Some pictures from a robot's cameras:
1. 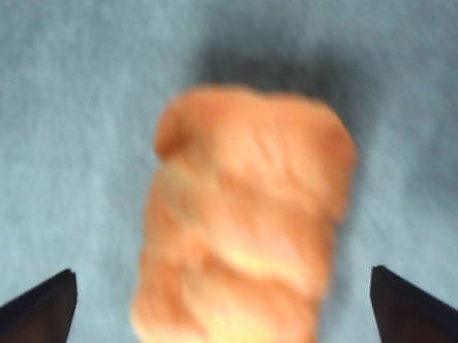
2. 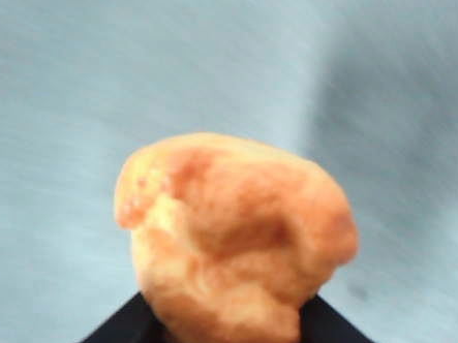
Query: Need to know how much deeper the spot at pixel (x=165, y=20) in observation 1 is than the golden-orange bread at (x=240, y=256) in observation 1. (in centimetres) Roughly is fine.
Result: 4 centimeters
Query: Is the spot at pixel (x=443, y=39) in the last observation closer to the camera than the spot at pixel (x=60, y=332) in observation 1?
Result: no
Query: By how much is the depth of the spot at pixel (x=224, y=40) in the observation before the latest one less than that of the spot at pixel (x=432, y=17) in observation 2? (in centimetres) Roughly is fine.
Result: 3 centimeters
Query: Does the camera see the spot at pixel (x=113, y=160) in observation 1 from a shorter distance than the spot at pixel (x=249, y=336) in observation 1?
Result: no
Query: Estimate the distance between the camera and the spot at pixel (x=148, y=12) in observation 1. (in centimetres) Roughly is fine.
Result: 15 centimeters
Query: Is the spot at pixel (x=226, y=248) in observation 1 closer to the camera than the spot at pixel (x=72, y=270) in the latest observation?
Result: yes
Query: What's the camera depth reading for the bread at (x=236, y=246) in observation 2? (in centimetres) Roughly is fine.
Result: 8 centimeters
